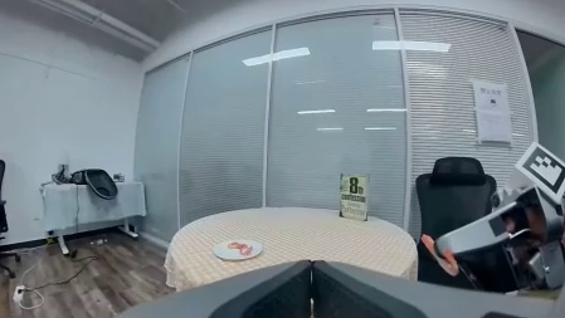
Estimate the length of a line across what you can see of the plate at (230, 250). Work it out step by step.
Actual size ≈ 14.6 cm
Edge pixels: (214, 252), (261, 247)
Apparent size = sqrt((261 - 214)^2 + (252 - 247)^2) = 47 px
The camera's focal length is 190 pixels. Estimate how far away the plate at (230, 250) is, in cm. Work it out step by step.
Depth = focal length * actual size / apparent size = 190 * 14.6 / 47 = 59.0 cm
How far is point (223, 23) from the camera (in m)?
1.77
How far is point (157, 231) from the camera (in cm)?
200.1
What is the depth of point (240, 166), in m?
1.62
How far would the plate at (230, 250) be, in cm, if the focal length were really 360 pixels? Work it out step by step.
Depth = focal length * actual size / apparent size = 360 * 14.6 / 47 = 111.8 cm
